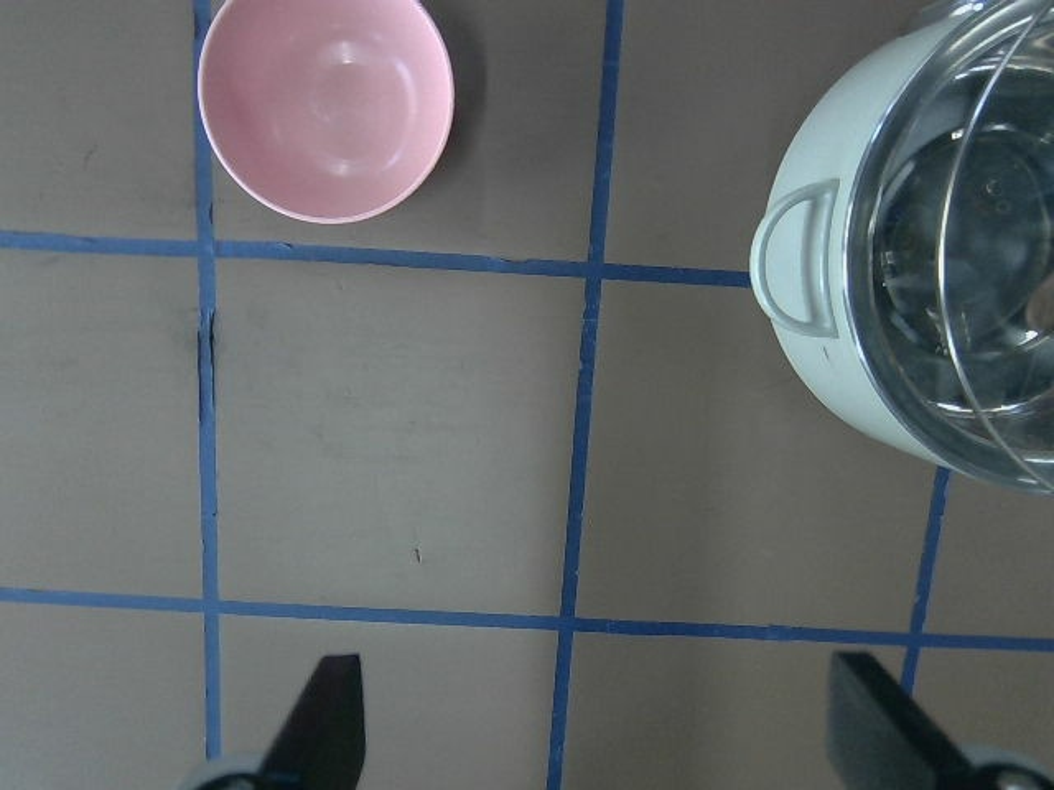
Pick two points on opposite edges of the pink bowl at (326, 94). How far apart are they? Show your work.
Actual span ≈ 13.3 cm
Opposite edges: (201, 111), (452, 111)
Span in pixels = 452 - 201 = 251 px
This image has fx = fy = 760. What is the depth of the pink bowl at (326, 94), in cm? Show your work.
Distance from the camera = focal length * actual span / span in pixels = 760 * 13.3 / 251 = 40.3 cm
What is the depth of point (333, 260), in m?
0.472
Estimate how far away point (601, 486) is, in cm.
50.1
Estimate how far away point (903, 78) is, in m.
0.339
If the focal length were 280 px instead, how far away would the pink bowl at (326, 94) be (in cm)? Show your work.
Distance from the camera = focal length * actual span / span in pixels = 280 * 13.3 / 251 = 14.8 cm
